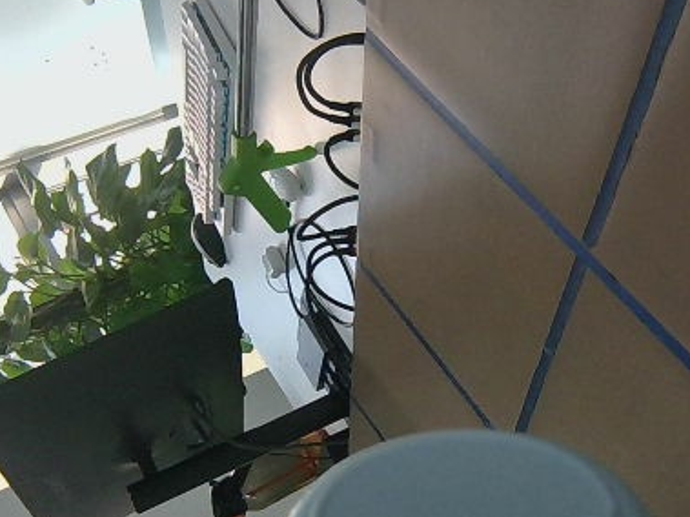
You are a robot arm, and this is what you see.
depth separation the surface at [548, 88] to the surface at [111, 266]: 257.1 cm
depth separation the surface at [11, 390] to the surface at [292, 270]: 32.7 cm
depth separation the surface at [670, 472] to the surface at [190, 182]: 99.7 cm
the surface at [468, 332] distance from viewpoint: 64.4 cm
